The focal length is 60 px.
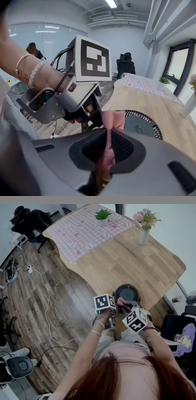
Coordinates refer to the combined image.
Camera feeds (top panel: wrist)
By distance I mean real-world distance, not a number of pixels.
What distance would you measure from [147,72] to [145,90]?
240.4 cm

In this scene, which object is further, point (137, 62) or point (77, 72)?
point (137, 62)

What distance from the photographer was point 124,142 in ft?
0.163

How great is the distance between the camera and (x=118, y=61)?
1551mm

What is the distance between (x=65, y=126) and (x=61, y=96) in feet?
3.876

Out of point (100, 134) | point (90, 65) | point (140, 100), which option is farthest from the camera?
point (140, 100)

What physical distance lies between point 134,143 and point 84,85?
103 millimetres

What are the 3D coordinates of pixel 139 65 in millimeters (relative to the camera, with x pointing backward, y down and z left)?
(-2166, -1523, -1829)

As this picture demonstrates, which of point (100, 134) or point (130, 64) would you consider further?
point (130, 64)

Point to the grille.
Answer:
[144, 123]

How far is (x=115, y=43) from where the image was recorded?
7.446 feet

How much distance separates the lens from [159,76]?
1.272m

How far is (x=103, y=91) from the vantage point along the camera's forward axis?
6.736ft

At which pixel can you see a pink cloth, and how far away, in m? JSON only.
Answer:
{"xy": [111, 120], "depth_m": 0.092}

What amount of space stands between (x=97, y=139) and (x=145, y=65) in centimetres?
323.1

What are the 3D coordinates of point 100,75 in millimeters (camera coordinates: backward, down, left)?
(-106, -41, -3)

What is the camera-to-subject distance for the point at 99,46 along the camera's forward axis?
0.322 ft

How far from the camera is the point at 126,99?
340 millimetres

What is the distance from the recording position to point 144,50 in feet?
5.642
